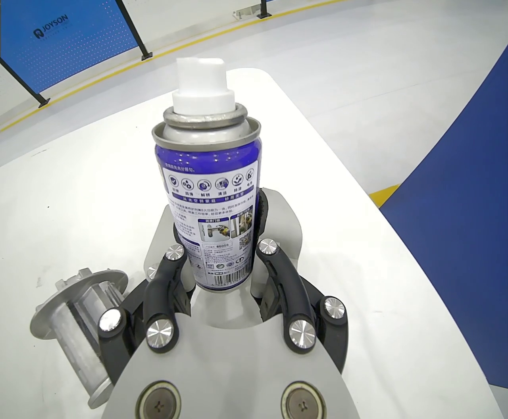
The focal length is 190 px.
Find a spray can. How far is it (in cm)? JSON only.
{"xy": [207, 140], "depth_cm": 7.0}
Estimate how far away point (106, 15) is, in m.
1.646
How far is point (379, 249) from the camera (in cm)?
12.4
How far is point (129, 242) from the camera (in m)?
0.169
